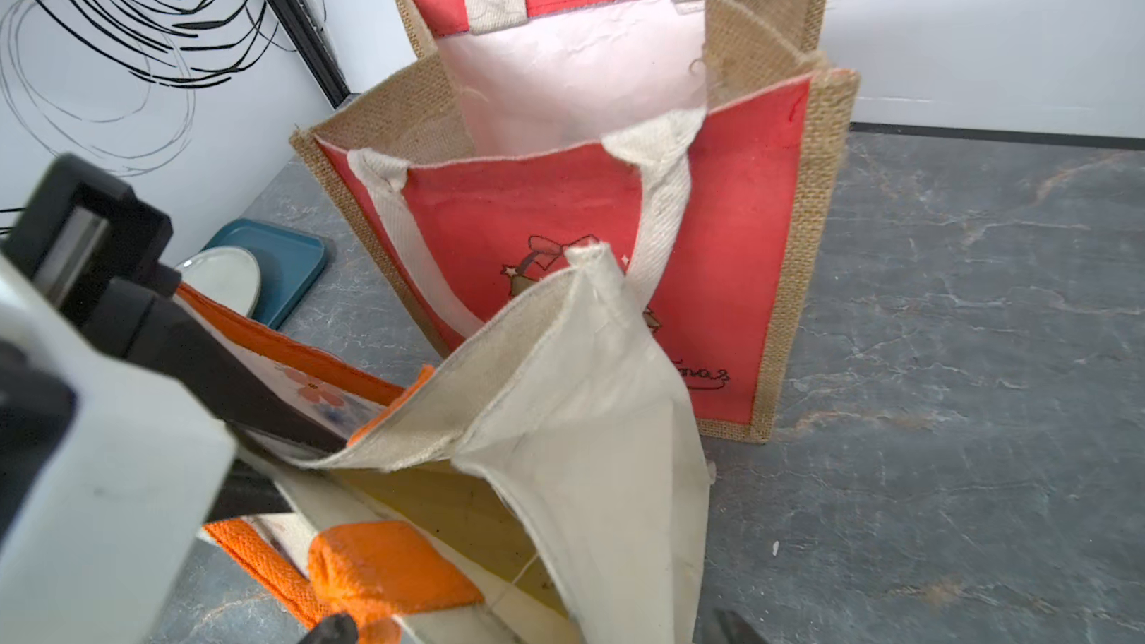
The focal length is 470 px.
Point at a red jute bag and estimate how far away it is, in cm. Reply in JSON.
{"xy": [608, 86], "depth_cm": 31.5}
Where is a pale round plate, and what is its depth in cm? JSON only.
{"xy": [222, 271], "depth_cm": 60.7}
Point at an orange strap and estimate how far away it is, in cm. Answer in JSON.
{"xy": [382, 577], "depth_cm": 12.4}
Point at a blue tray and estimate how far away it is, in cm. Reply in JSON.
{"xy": [293, 256], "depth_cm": 60.7}
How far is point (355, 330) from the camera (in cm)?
51.4
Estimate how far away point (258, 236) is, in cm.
65.1
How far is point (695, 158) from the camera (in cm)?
19.0
